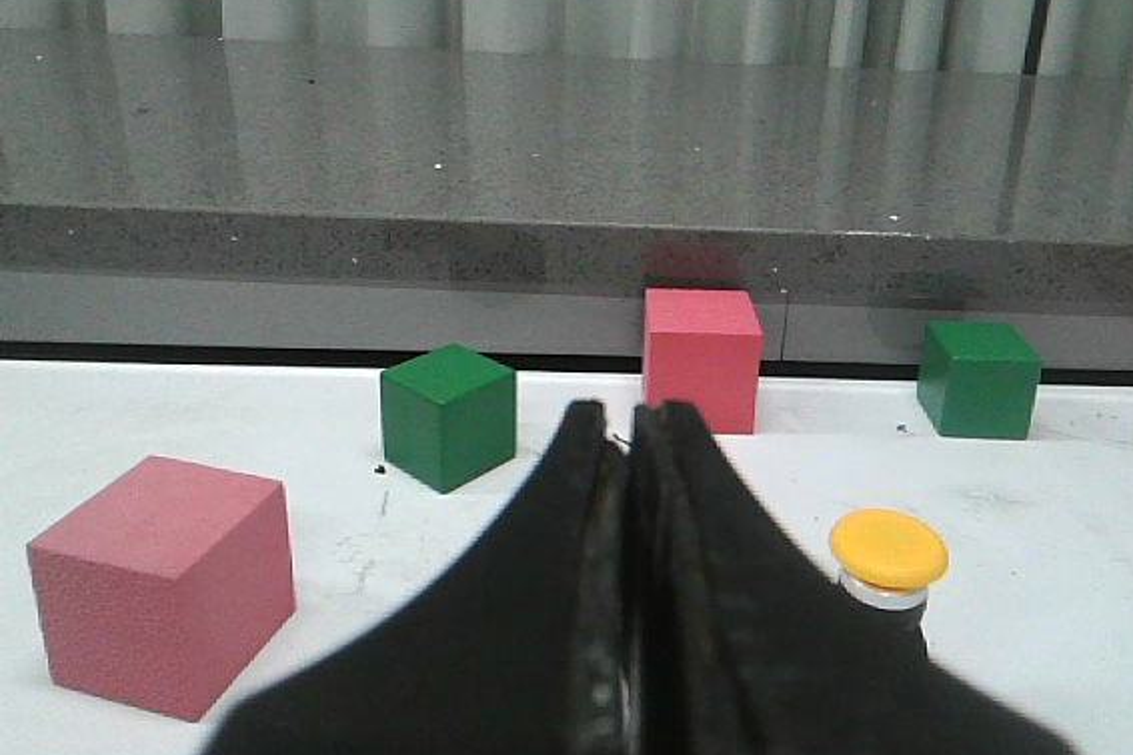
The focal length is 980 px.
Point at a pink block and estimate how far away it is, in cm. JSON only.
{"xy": [163, 577], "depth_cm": 31.8}
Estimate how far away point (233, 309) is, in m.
0.584
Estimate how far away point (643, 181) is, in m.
0.656
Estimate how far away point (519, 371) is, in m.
0.592
